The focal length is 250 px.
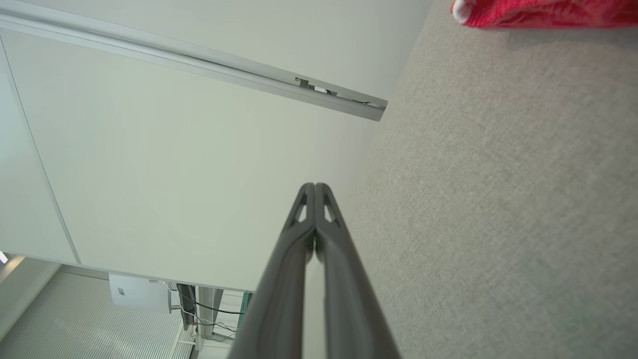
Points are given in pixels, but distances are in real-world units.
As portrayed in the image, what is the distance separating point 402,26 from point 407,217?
52.0 centimetres

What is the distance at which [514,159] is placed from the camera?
0.146 metres

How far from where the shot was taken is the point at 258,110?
0.676m

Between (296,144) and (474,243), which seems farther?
(296,144)

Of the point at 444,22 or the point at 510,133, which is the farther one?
the point at 444,22

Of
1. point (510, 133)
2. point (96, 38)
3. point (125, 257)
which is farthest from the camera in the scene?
point (125, 257)

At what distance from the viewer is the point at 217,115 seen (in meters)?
0.681

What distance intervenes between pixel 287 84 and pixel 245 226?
0.561 m

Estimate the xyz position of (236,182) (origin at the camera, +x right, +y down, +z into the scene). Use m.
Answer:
(-0.274, 0.024, 0.816)

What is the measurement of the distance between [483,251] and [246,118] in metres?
0.652

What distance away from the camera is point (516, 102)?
152 mm

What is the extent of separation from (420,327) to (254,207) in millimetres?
758

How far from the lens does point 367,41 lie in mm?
583

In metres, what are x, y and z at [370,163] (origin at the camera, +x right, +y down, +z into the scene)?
(0.082, -0.019, 0.385)

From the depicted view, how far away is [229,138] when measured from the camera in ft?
2.372

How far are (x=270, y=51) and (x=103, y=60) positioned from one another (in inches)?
16.58

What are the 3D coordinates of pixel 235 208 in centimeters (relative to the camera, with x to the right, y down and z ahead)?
(-29.9, 12.0, 88.3)

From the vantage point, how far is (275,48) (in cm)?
58.6

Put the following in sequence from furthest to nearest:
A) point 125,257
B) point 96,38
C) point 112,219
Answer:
point 125,257 > point 112,219 > point 96,38

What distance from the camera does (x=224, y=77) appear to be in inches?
24.53

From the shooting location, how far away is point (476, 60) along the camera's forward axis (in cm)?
19.6

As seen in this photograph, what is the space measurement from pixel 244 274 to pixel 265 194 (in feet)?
1.662

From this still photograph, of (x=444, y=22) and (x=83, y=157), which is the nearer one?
(x=444, y=22)
